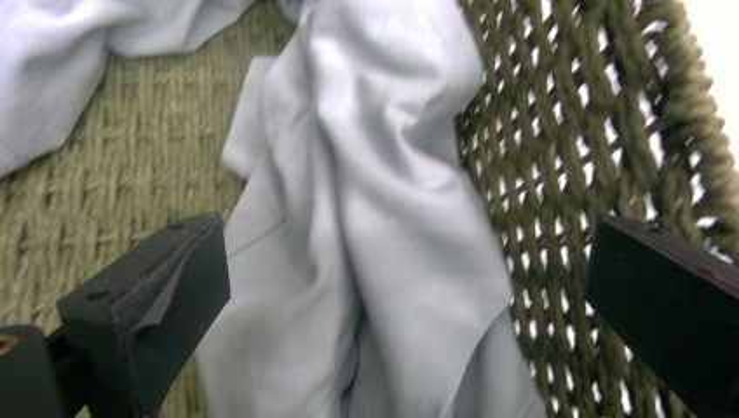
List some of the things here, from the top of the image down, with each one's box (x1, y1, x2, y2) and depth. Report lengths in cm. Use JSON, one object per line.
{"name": "light gray cloth", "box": [199, 0, 544, 418], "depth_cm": 11.4}
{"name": "green woven basket", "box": [0, 0, 739, 418], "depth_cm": 11.8}
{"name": "light gray cloth", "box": [0, 0, 254, 178], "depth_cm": 13.7}

